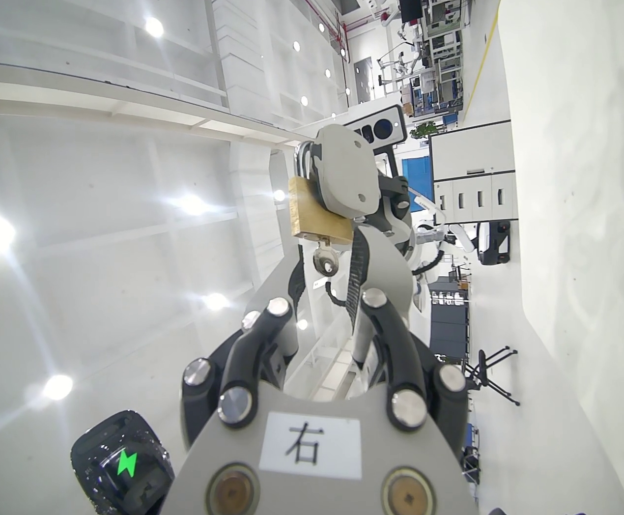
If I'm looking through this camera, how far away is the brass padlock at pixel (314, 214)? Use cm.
13 cm
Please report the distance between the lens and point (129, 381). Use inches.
134 in
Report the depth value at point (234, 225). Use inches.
165 in
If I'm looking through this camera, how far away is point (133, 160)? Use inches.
118 in
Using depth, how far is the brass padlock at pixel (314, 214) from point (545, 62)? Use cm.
38 cm
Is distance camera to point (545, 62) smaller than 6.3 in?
no
